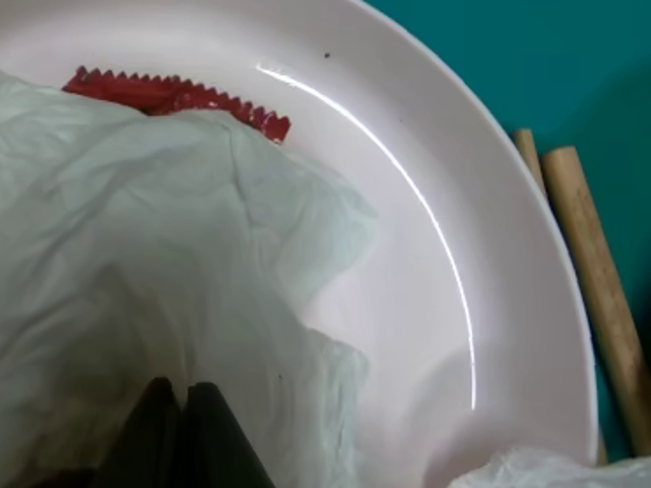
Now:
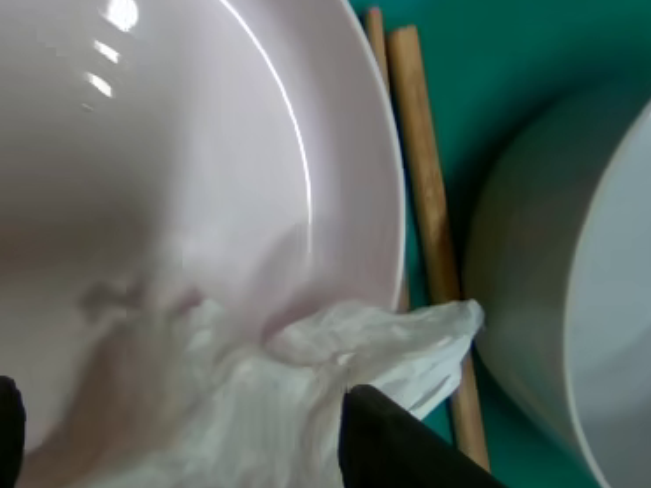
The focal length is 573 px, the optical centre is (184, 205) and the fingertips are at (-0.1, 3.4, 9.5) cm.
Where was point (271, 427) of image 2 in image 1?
out of view
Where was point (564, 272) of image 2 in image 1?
out of view
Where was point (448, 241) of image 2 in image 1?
[649, 385]
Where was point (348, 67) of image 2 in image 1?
[497, 178]
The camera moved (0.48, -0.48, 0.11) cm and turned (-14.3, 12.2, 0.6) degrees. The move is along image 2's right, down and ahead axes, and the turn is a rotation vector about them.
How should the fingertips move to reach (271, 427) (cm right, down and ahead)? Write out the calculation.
Match in image 1: out of view, so can't triangulate
Estimated depth: about 12.5 cm
Right of the camera = (x - centre x) * depth / focal length = (271 - 184) * 12.5 / 573 = 1.9 cm
Down from the camera = (y - centre y) * depth / focal length = (427 - 205) * 12.5 / 573 = 4.8 cm
Offset = (right, down, depth) - fingertips = (1.9, 4.8, 12.5) - (-0.1, 3.4, 9.5) = (2.0, 1.4, 3.0) cm
If I closed now, would that point be between the fingertips? no
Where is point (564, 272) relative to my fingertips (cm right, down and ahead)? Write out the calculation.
Match in image 1: out of view, so can't triangulate
Estimated depth: about 11.0 cm
Right of the camera = (x - centre x) * depth / focal length = (564 - 184) * 11.0 / 573 = 7.3 cm
Down from the camera = (y - centre y) * depth / focal length = (272 - 205) * 11.0 / 573 = 1.3 cm
Offset = (right, down, depth) - fingertips = (7.3, 1.3, 11.0) - (-0.1, 3.4, 9.5) = (7.4, -2.1, 1.5) cm
If I closed now, would that point be between the fingertips? no
